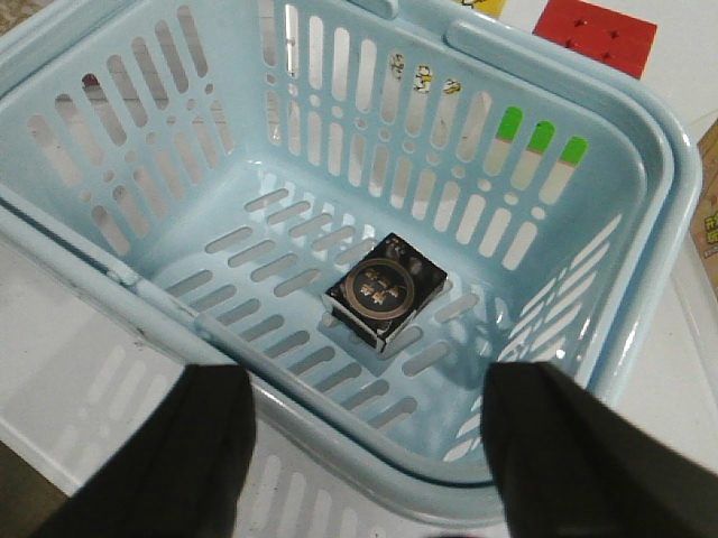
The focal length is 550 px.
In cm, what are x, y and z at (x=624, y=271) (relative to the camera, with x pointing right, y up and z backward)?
(10.7, -0.6, -22.2)

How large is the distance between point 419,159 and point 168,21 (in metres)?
0.176

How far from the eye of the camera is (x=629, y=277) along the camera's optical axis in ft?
0.724

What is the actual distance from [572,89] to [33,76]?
27.0 centimetres

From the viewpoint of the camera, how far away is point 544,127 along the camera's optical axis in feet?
1.011

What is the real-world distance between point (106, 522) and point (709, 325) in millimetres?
455

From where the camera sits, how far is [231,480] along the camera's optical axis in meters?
0.094

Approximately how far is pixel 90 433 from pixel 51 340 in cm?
7.6

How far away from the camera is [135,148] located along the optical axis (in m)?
0.357

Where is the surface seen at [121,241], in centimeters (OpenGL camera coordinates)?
(-16.1, 1.0, -38.3)

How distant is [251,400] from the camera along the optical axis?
0.111 metres

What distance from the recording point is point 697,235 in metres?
0.441

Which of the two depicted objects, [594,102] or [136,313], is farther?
[594,102]

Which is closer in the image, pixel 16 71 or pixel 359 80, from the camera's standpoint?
pixel 16 71

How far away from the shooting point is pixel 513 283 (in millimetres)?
403

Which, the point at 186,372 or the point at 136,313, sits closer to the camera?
the point at 186,372

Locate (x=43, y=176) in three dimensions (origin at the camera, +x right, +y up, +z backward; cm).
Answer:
(-17.0, 4.3, -30.3)

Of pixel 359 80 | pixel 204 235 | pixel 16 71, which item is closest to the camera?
pixel 16 71

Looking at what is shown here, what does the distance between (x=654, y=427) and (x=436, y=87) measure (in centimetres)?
26.9

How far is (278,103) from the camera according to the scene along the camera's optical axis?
411mm

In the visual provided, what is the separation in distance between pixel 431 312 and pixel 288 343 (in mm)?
105

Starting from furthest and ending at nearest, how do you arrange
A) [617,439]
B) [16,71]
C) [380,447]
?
[16,71] > [380,447] > [617,439]

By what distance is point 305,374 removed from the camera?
0.377 meters
